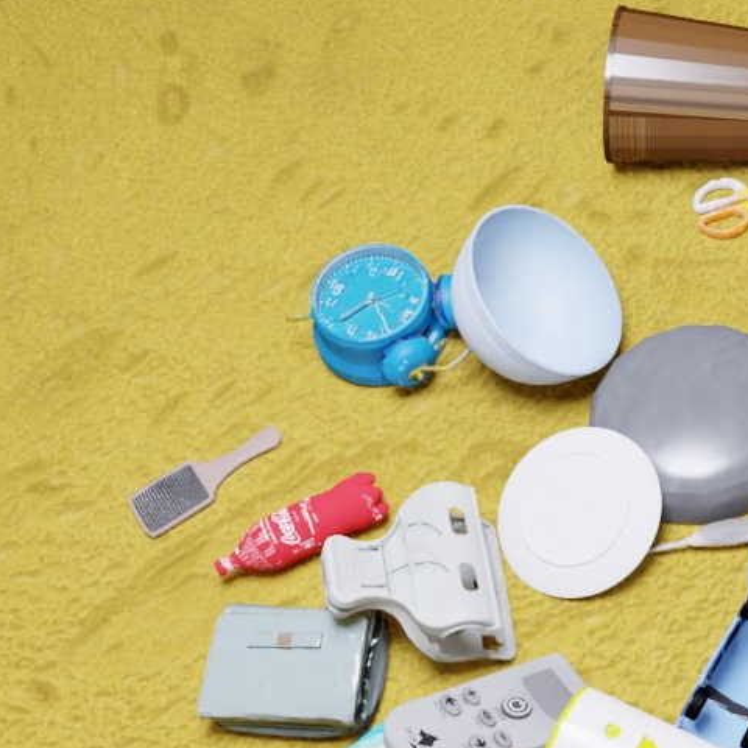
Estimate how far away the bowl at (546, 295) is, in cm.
115.4
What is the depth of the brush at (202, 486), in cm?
117.8
